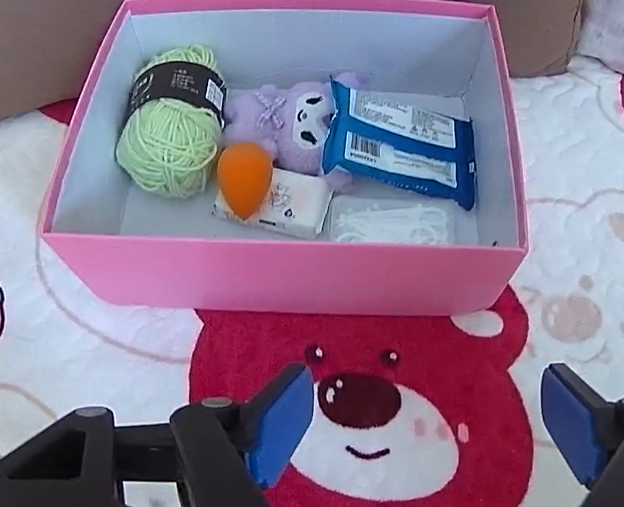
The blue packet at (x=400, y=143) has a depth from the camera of 42.2 cm.
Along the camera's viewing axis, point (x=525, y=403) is 36.5 cm out.
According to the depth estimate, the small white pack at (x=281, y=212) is 41.6 cm from the camera.
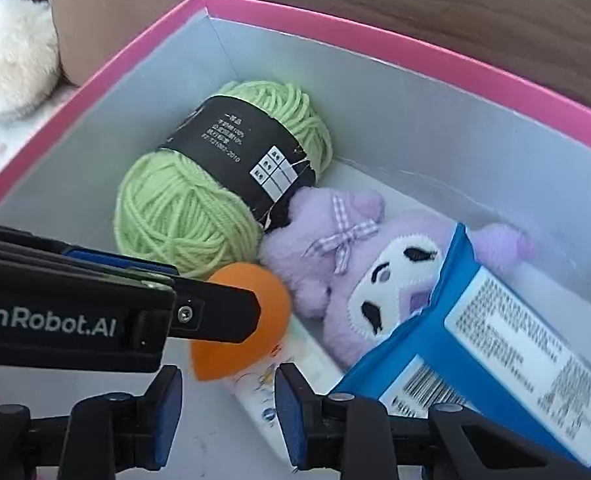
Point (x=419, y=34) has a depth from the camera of 18.4 cm.
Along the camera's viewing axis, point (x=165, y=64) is 23.9 cm out.
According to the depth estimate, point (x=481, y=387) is 16.5 cm from the camera.
